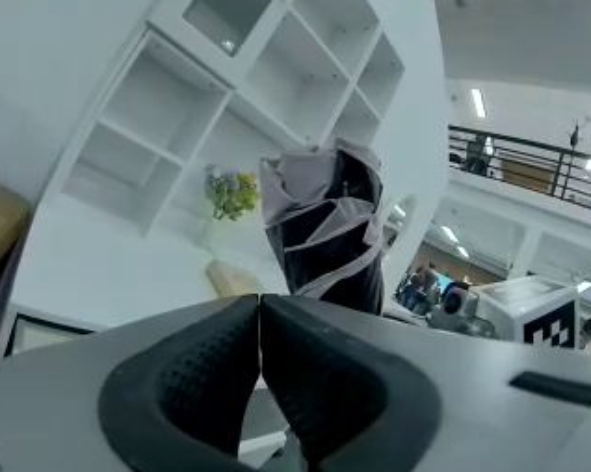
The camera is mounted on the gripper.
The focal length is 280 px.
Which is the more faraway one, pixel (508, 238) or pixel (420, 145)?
Pixel (508, 238), by depth.
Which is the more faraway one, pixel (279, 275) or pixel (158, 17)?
Pixel (279, 275), by depth.
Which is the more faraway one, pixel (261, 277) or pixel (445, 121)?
Pixel (445, 121), by depth.
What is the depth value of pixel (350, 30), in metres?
I'd say 1.12 m.
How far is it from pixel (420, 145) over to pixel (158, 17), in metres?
~2.26 m
